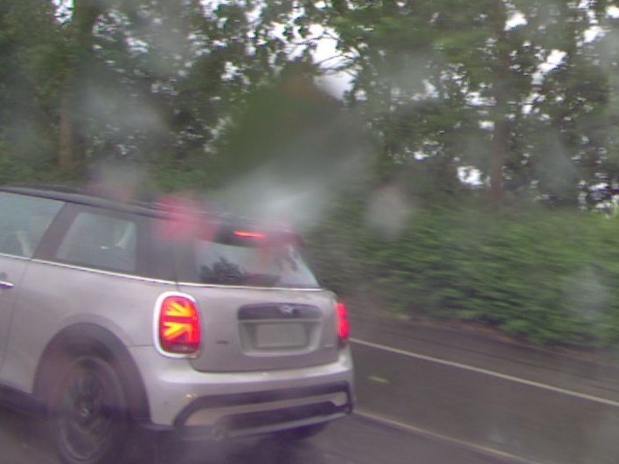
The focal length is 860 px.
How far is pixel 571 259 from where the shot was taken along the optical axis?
1031 centimetres

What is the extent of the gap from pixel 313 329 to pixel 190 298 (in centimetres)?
67

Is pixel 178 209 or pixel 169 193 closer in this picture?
pixel 178 209

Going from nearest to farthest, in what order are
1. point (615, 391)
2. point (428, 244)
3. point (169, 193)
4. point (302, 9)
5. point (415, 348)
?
point (615, 391)
point (415, 348)
point (428, 244)
point (169, 193)
point (302, 9)

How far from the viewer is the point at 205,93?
54.9 feet

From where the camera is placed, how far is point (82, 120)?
17.7m

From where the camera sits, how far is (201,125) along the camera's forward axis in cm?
1691

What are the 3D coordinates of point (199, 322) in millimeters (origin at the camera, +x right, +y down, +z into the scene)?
(-503, 416, 4338)

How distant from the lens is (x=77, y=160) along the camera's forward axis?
18.9 m

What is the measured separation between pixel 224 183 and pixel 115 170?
9.92 ft

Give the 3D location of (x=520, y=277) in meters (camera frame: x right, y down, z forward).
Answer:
(2.60, 0.55, 10.42)

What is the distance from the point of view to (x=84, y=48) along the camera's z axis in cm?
1811

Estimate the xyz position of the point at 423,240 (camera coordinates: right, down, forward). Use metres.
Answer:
(1.51, 0.12, 11.37)

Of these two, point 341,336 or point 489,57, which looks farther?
point 489,57

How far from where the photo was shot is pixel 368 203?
13401 millimetres

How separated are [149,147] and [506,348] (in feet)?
29.6

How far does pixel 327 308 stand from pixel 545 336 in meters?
5.85

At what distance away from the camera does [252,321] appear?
4.35 metres

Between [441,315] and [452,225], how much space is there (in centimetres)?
139

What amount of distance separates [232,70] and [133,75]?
3192 mm

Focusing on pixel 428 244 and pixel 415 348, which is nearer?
pixel 415 348

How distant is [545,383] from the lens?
8.10 meters

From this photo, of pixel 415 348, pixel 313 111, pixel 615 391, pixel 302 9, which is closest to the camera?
pixel 615 391
